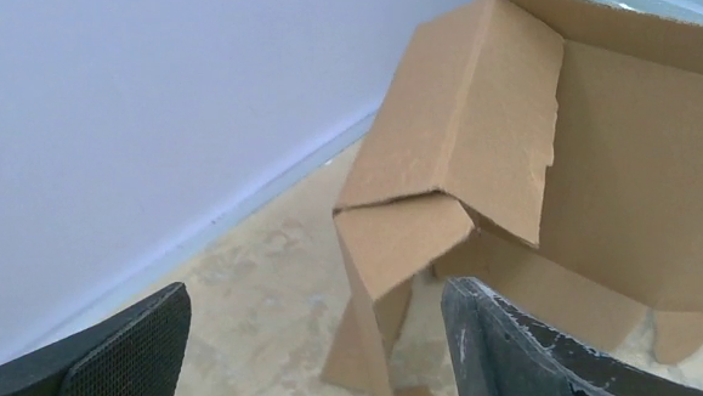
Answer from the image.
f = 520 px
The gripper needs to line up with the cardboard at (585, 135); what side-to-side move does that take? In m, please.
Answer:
Best guess: 0.184 m to the right.
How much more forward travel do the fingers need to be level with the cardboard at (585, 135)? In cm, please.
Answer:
21.6 cm ahead.
